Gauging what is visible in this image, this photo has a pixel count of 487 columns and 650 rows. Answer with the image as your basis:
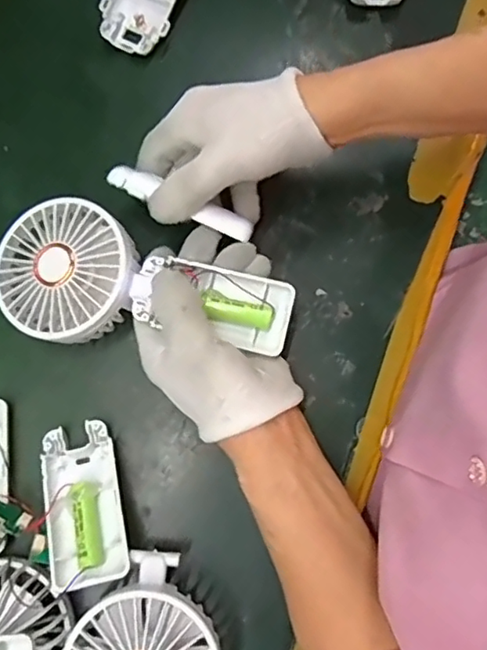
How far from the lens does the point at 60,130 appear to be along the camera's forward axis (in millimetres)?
418

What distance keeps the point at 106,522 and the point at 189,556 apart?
2.41 inches

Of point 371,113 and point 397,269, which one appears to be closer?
point 371,113

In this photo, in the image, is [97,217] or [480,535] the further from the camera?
[97,217]

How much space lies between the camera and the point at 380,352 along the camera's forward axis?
398 millimetres

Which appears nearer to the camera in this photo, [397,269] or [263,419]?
[263,419]

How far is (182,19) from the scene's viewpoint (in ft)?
1.424

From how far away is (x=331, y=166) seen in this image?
42.8cm

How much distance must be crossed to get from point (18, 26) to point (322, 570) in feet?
1.397

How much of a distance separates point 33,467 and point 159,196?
189 millimetres

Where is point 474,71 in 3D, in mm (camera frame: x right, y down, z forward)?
(128, -141, 323)

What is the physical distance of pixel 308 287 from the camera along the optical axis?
39.8 centimetres

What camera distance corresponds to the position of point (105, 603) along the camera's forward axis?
1.081 feet

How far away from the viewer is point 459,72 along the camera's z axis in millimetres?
324

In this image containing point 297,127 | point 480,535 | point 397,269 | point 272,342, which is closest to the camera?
point 480,535

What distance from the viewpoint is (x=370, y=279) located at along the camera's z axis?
40.4 cm

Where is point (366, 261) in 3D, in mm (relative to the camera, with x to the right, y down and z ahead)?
(85, -44, 406)

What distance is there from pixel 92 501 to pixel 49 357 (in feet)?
0.330

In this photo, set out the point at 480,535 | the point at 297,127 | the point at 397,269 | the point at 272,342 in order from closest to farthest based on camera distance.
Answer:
the point at 480,535 < the point at 297,127 < the point at 272,342 < the point at 397,269

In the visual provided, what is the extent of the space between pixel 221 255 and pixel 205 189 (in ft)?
0.142

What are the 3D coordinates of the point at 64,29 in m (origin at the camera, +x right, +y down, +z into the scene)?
(-0.132, -0.218, 0.424)

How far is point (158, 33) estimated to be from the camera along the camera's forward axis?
0.418 m

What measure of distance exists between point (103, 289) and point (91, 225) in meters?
0.043
